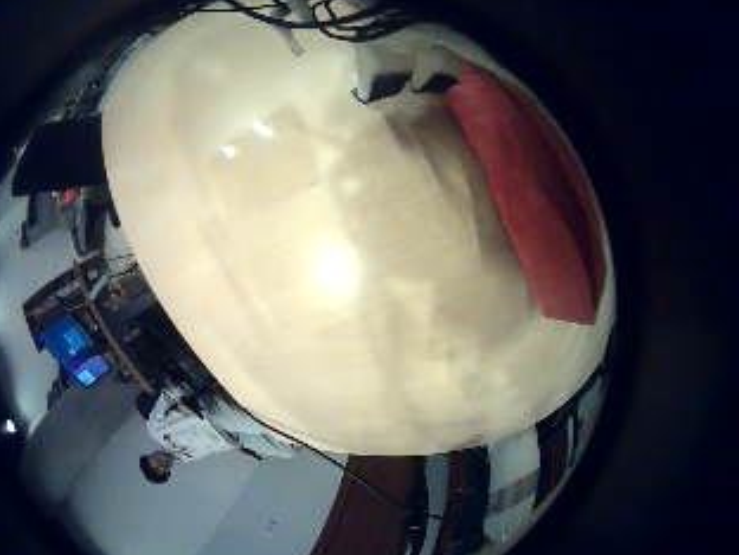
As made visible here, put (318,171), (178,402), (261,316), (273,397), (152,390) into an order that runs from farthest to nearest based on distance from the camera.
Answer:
(178,402), (152,390), (273,397), (261,316), (318,171)

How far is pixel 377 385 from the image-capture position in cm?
12.8

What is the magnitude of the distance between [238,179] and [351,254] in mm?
78

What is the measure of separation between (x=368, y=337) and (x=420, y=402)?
8.3 cm

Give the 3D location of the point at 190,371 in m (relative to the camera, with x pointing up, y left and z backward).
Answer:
(-0.884, 1.643, -0.935)

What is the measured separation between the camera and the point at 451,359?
0.375ft

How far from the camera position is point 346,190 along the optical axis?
0.082 metres

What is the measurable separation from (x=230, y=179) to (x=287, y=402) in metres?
0.216

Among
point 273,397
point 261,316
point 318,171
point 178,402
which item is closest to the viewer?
point 318,171

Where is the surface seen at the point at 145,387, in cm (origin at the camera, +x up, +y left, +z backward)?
(-42.7, 84.6, -21.7)

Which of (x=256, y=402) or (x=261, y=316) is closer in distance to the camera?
(x=261, y=316)

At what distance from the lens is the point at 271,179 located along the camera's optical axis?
0.258 feet

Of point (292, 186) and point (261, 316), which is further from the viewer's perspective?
point (261, 316)

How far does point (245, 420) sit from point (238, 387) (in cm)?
72.9

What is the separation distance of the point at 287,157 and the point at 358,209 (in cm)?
4.4

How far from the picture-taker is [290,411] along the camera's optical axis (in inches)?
6.31

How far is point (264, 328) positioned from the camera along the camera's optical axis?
0.114m

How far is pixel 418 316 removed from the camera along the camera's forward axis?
10.4 cm

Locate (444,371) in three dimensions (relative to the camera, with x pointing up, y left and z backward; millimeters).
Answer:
(-62, -57, -118)

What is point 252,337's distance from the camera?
11.9 centimetres

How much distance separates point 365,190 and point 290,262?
0.181ft

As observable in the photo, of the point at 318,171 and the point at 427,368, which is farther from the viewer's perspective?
the point at 427,368

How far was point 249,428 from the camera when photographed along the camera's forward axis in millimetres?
509
